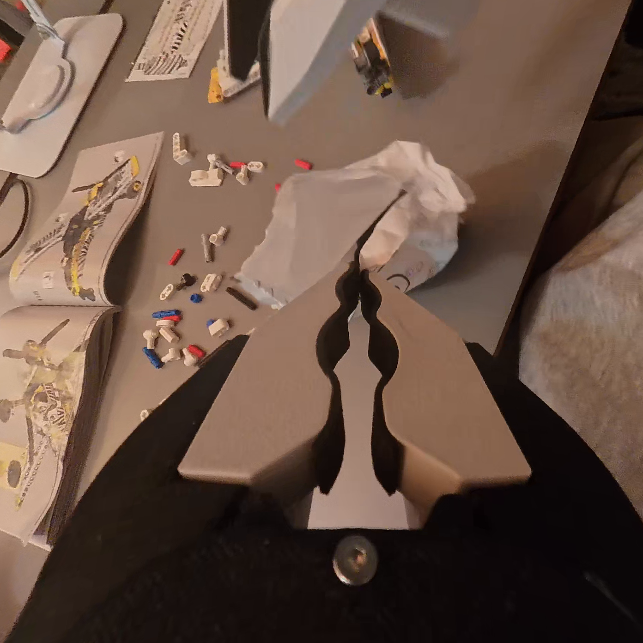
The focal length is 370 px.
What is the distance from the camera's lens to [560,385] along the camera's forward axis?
0.17 metres

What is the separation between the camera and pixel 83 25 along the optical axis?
1.650 ft

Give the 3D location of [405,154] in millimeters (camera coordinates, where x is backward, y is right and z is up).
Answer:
(-159, 39, 75)

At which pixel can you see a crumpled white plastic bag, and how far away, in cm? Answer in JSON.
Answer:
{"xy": [341, 218], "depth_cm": 14.9}

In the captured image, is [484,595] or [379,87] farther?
[379,87]

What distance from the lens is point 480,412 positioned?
0.07 meters

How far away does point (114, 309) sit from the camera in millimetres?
343

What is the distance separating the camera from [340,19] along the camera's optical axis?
0.291 ft

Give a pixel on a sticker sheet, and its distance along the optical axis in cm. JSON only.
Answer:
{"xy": [173, 35], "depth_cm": 41.6}

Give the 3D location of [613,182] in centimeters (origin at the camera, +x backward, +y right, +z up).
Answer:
(-24.4, 21.5, 10.2)

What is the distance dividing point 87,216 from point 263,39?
0.36 metres

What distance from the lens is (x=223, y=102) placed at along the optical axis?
353mm

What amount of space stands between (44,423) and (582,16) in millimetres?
495

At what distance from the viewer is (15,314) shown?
0.38 m

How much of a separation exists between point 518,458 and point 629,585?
0.02 meters

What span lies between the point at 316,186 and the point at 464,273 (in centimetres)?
11.4

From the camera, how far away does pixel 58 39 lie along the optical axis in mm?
500
